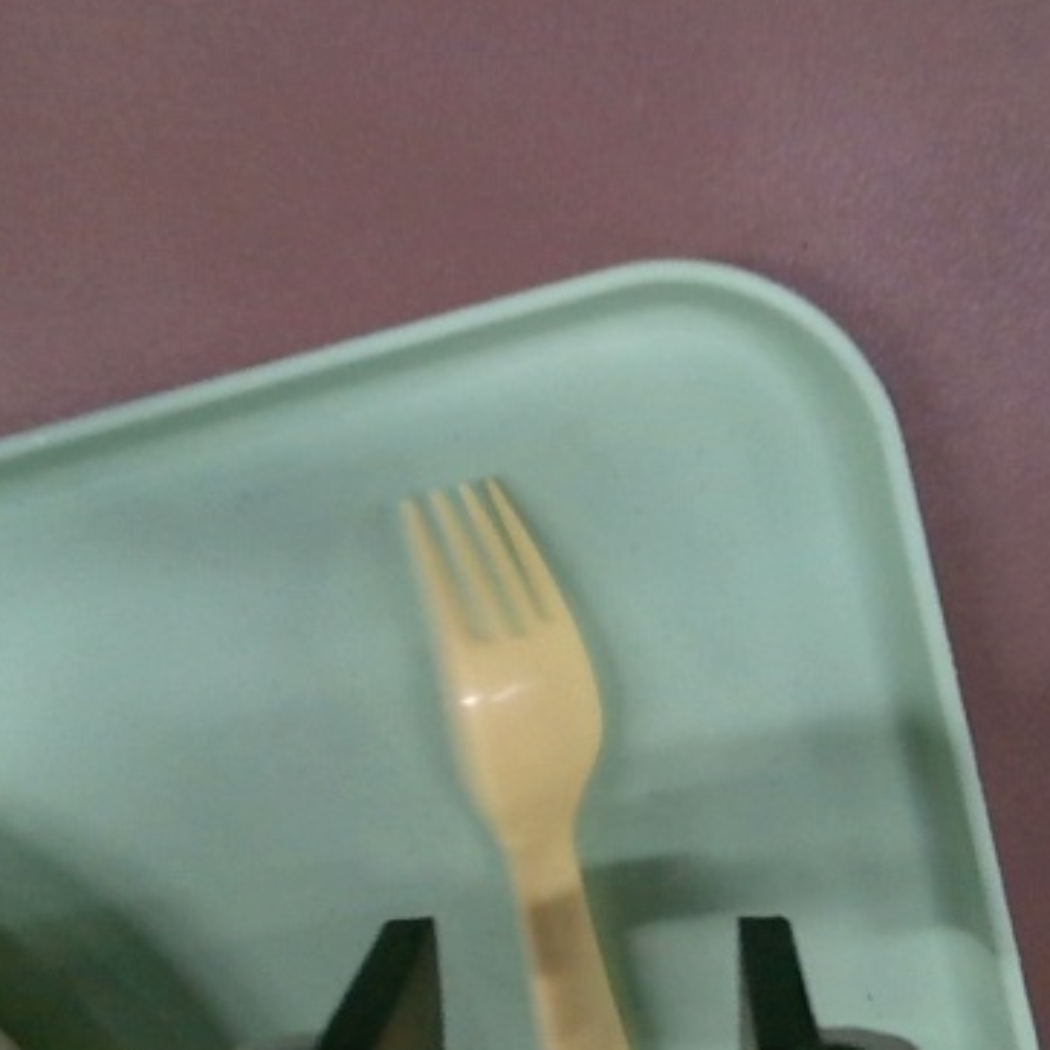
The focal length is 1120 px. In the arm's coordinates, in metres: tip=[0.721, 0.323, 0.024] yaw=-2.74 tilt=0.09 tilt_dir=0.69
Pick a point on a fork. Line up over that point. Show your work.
Fork: at (522, 822)
Spot straight below the gripper: (600, 926)
Offset right in the picture ≈ -0.011 m
Offset up in the picture ≈ 0.020 m
Picture right, in the arm's axes = (cos(yaw), sin(yaw)) = (cos(-2.74), sin(-2.74)) = (-0.920, -0.391)
Picture up, in the arm's axes = (-sin(yaw), cos(yaw)) = (0.391, -0.920)
Move = offset right * picture right + offset up * picture up = -0.011 * (-0.920, -0.391) + 0.020 * (0.391, -0.920) = (0.018, -0.014) m
Target = tip + move = (0.721, 0.323) + (0.018, -0.014) = (0.739, 0.309) m
Length of the move = sqrt(0.018^2 + (-0.014)^2) = 0.023 m
Already lined up (within 0.02 m)? 0.023 >= 0.02, so no
